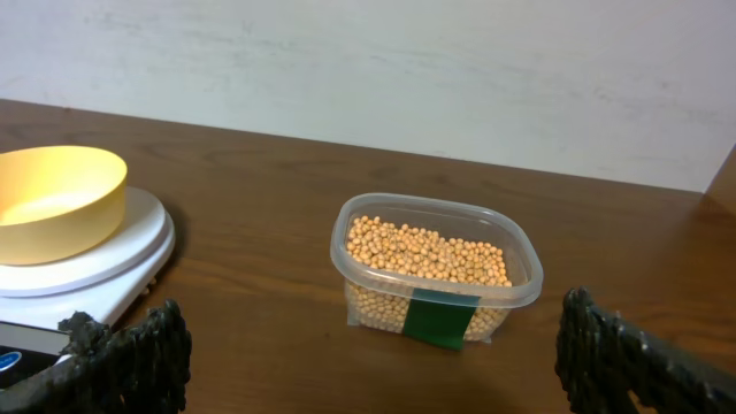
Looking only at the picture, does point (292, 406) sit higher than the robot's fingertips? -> no
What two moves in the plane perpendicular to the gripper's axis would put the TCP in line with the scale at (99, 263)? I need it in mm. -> left: 199 millimetres; down: 84 millimetres
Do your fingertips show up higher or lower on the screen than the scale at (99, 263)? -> lower
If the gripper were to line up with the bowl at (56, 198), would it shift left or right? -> left
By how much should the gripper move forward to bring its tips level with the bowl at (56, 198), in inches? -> 8.7 inches
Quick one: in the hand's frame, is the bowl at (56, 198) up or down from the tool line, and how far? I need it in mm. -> down: 57 millimetres
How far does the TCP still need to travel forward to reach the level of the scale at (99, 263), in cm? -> 16.0 centimetres
